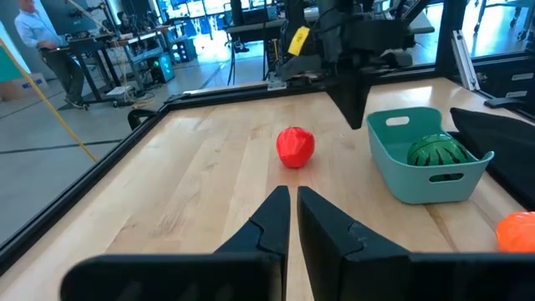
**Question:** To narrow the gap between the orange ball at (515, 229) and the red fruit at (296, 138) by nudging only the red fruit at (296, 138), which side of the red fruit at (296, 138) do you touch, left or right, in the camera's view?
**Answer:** left

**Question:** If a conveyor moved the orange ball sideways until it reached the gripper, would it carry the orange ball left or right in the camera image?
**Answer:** left

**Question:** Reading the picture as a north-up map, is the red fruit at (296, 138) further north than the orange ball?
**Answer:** yes

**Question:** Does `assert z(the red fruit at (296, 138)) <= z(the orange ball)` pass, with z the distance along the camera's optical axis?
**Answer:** no

